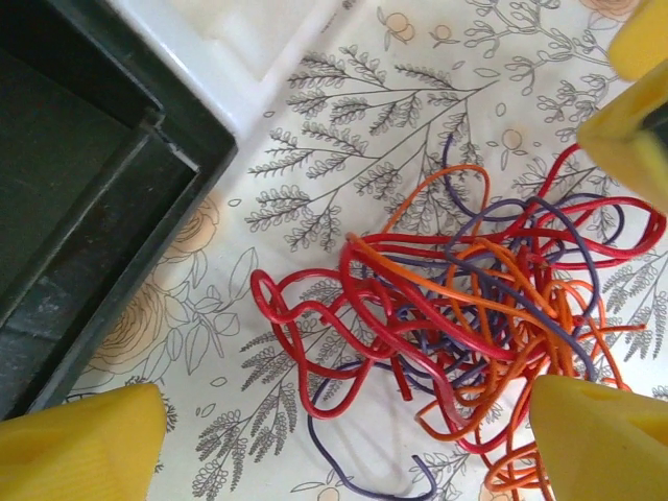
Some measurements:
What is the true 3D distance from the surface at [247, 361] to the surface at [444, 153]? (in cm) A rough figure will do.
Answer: 11 cm.
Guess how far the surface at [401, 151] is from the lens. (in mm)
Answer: 165 mm.
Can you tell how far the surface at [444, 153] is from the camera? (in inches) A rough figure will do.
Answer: 6 in.
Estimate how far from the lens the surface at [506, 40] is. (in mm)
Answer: 178 mm.
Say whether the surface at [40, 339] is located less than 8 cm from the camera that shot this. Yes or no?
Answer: No.
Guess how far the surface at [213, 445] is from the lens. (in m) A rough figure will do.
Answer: 0.14 m.
